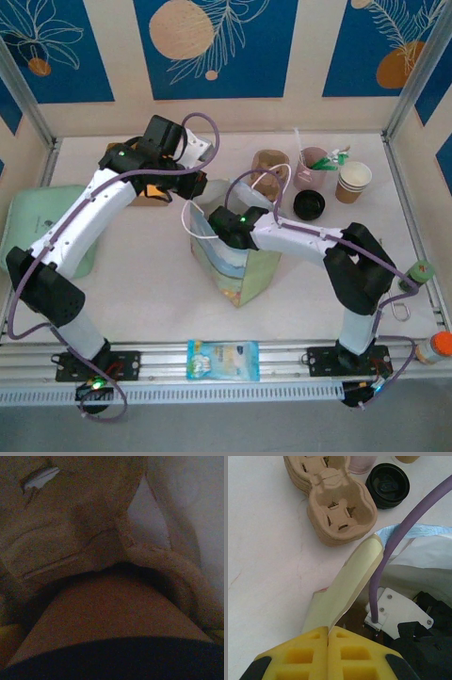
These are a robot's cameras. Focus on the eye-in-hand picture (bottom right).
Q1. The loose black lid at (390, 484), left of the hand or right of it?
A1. right

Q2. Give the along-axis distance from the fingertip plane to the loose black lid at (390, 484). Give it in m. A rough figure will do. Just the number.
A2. 0.37

